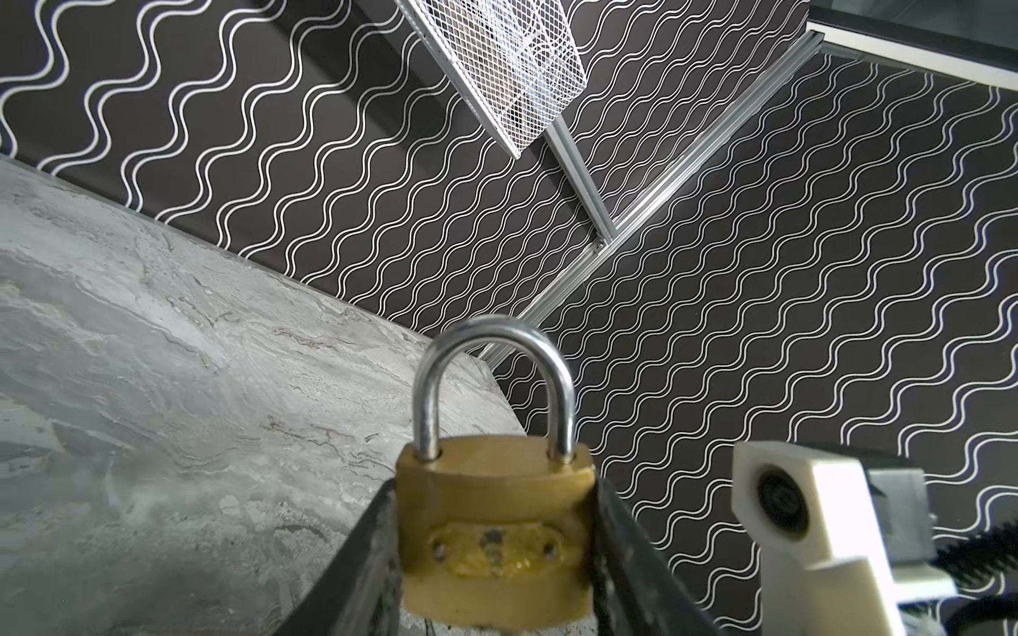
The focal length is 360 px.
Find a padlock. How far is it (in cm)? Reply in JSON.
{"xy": [493, 495], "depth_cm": 7.6}
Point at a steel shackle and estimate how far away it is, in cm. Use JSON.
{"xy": [496, 327], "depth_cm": 8.1}
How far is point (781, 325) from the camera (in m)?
0.60
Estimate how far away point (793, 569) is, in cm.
12.3
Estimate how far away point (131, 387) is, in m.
0.24
